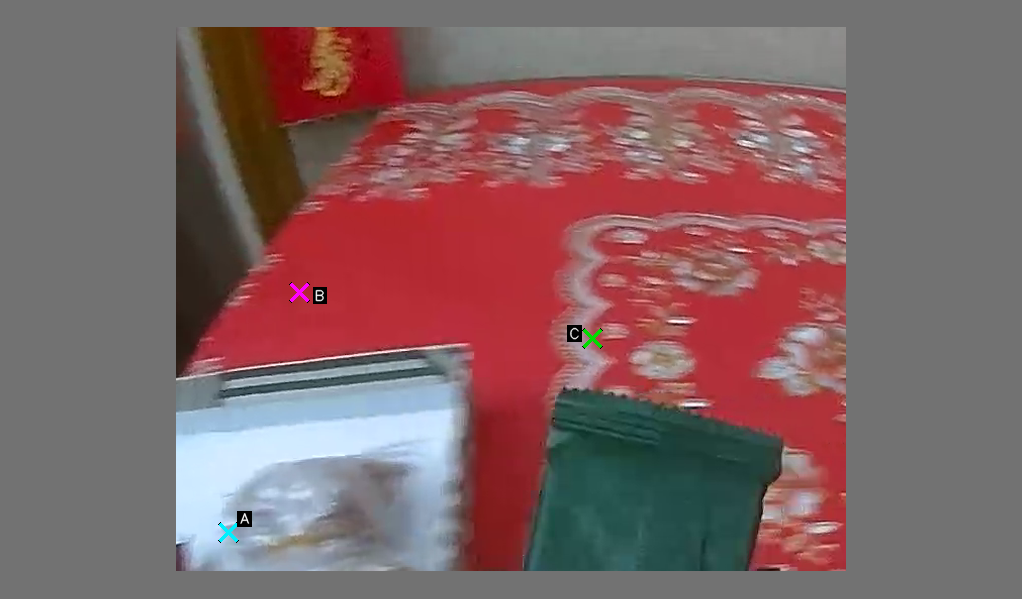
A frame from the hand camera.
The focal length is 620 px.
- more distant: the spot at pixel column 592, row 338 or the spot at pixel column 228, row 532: The spot at pixel column 592, row 338
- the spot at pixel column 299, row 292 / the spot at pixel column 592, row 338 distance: 19.5 centimeters
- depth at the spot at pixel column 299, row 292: 38.6 centimeters
